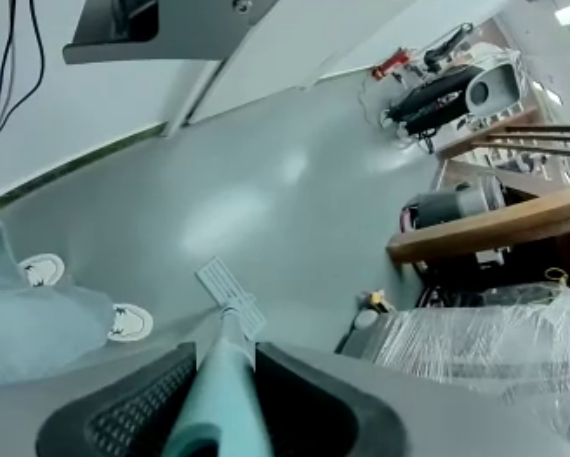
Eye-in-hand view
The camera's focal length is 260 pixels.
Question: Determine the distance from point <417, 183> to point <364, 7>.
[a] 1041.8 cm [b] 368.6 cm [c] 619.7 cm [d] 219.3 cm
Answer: [d] 219.3 cm

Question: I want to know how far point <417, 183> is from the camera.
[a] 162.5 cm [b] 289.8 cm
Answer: [b] 289.8 cm

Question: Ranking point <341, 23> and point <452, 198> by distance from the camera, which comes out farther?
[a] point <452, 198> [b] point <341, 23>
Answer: [a] point <452, 198>

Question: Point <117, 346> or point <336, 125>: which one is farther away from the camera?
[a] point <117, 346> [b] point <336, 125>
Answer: [b] point <336, 125>

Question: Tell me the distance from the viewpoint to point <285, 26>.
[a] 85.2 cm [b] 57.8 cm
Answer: [a] 85.2 cm

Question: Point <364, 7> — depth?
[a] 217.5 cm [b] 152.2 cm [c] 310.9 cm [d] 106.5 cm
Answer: [d] 106.5 cm

